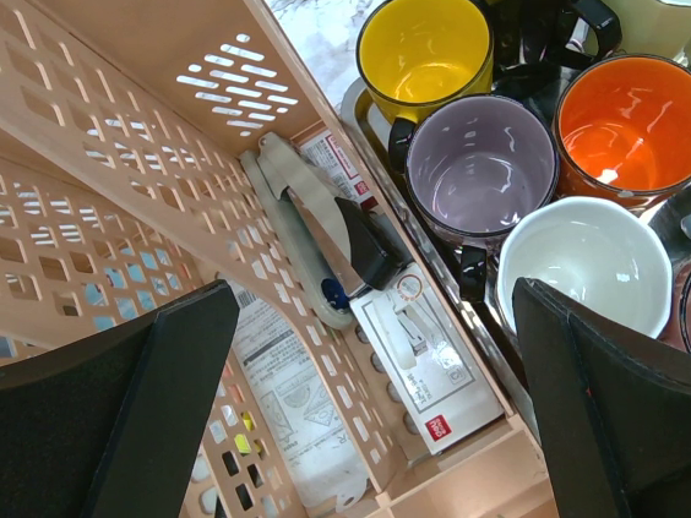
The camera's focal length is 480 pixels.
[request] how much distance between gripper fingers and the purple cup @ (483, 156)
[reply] Estimated at 22.6 cm.
